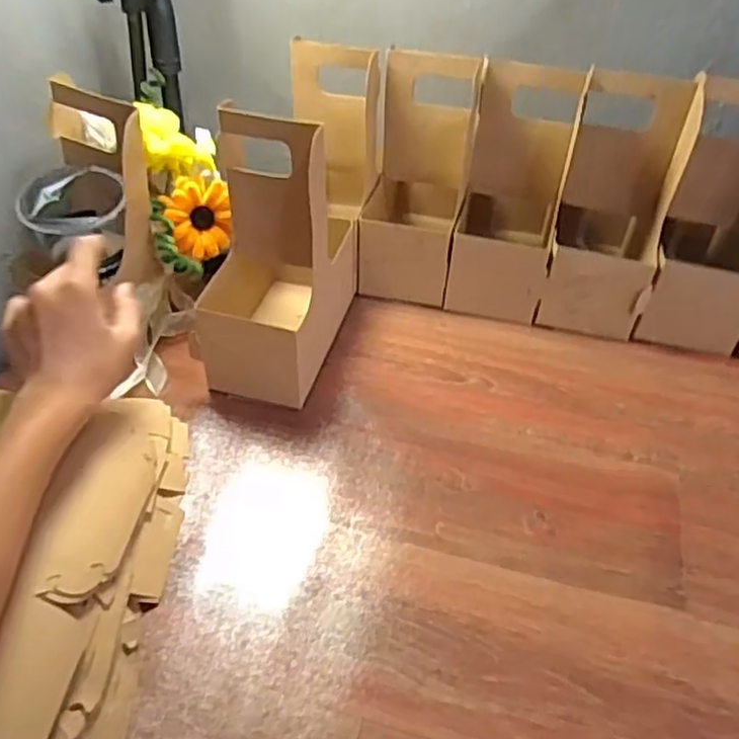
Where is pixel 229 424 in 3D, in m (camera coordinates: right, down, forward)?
(-0.123, 0.048, 0.599)

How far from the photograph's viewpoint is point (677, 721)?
41.9cm

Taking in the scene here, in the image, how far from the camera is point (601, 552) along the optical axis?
504mm

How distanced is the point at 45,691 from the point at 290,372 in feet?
0.954

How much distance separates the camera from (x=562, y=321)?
699 millimetres

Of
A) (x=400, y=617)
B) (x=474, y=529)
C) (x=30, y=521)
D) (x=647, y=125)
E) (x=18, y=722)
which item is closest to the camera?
(x=18, y=722)

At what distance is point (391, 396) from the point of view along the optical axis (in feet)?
2.062

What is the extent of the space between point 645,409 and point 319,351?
0.969 ft

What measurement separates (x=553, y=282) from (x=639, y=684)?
367 mm

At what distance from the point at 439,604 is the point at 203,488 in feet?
0.668

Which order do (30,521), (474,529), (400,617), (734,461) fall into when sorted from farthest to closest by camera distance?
(734,461)
(474,529)
(400,617)
(30,521)

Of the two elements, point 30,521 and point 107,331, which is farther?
point 107,331

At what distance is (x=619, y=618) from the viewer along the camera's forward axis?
1.535 ft

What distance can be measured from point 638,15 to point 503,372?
0.371 metres

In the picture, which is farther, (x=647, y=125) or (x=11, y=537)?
(x=647, y=125)

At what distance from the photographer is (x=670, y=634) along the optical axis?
46.0cm

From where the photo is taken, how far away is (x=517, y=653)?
0.451 meters

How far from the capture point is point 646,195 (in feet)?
2.245

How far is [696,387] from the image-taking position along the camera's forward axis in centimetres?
64.6

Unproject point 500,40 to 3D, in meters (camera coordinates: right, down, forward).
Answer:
(0.135, -0.338, 0.709)

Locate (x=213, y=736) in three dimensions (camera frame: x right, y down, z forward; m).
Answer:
(-0.093, 0.219, 0.409)

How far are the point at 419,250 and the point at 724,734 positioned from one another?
461 millimetres
